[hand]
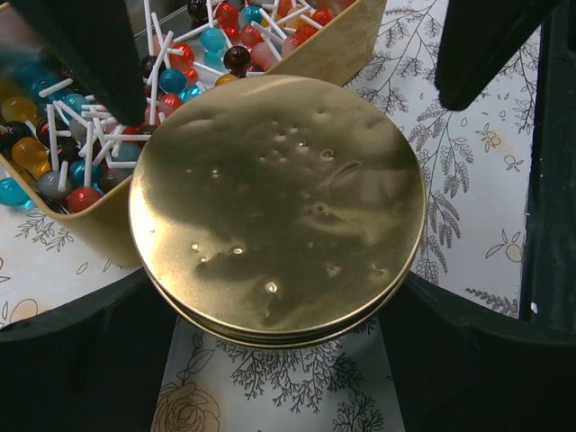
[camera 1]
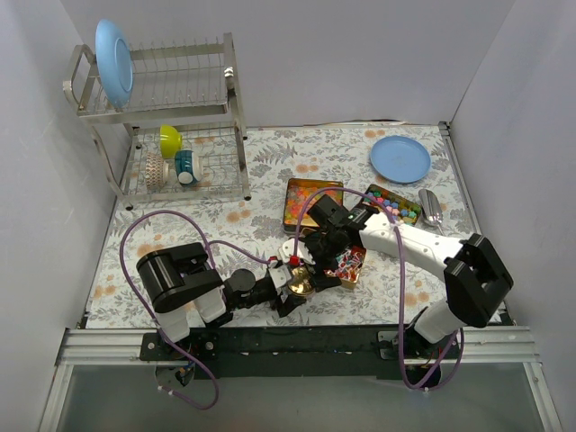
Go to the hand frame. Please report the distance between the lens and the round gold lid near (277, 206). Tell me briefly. About 93 millimetres from the camera.
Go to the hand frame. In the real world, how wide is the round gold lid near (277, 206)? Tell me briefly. roughly 78 millimetres
